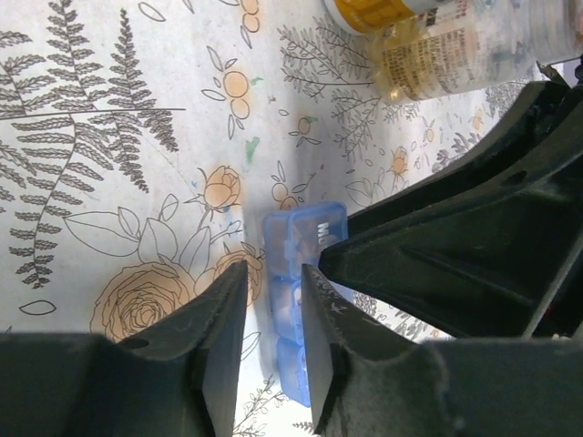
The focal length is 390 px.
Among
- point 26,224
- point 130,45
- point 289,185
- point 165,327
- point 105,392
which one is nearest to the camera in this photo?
point 105,392

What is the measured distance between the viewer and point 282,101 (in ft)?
0.599

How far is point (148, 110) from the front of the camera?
13.7 cm

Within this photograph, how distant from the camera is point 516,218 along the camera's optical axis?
14.4 centimetres

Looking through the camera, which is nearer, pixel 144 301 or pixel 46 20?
pixel 46 20

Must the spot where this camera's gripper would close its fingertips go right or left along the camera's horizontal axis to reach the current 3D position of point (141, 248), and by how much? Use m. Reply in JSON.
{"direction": "left", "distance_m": 0.045}

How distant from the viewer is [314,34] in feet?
0.646

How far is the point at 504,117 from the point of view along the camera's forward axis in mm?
183

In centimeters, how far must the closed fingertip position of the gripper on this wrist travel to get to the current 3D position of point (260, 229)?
3.0

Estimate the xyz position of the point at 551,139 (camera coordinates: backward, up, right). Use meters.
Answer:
(-0.138, 0.027, 0.090)

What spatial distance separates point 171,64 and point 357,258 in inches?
4.06

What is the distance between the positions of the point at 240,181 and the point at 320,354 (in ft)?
0.322

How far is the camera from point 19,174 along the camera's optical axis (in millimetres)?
110

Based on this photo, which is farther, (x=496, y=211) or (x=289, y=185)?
(x=289, y=185)

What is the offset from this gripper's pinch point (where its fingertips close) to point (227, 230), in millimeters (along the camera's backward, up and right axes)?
(-13, 15, -19)

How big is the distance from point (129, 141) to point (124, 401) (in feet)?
0.360

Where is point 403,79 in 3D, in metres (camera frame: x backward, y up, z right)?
(-0.219, 0.077, 0.061)

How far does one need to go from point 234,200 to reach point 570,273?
12.9 cm

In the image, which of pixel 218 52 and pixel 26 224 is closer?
pixel 26 224

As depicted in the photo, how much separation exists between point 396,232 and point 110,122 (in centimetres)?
11.1

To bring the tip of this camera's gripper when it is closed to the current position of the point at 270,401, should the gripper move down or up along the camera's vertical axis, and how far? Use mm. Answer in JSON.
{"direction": "down", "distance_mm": 65}

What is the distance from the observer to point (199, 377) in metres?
0.060

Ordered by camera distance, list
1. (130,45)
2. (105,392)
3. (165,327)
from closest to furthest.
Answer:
1. (105,392)
2. (165,327)
3. (130,45)

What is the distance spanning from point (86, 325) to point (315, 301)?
3.01 inches

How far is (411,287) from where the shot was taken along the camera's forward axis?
0.160 meters

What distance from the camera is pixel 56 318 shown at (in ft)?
0.384

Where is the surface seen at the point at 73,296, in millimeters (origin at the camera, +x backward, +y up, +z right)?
(-120, -25, -69)
